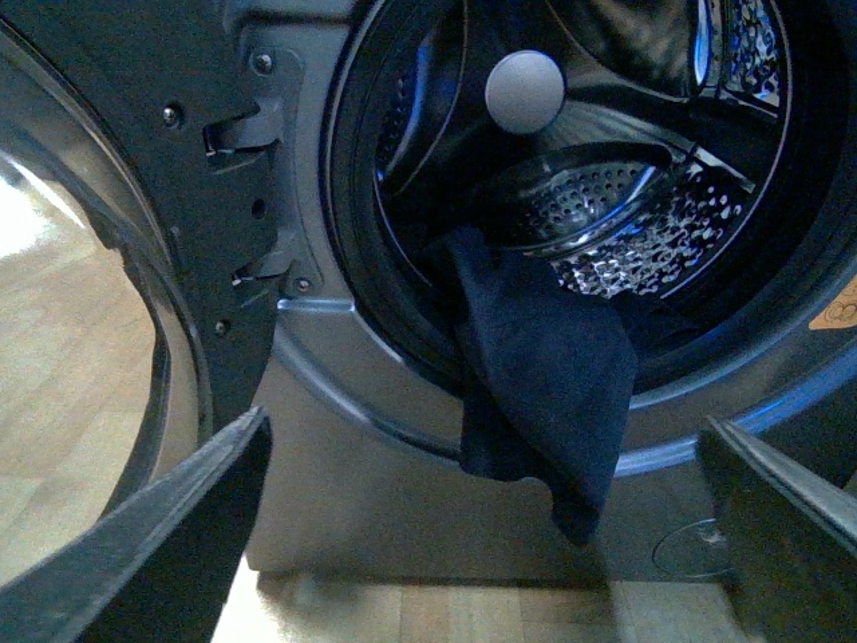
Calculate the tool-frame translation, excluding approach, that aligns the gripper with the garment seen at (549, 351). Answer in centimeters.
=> Right: 9.1 centimeters / down: 17.2 centimeters
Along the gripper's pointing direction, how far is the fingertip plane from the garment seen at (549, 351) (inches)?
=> Roughly 11.7 inches
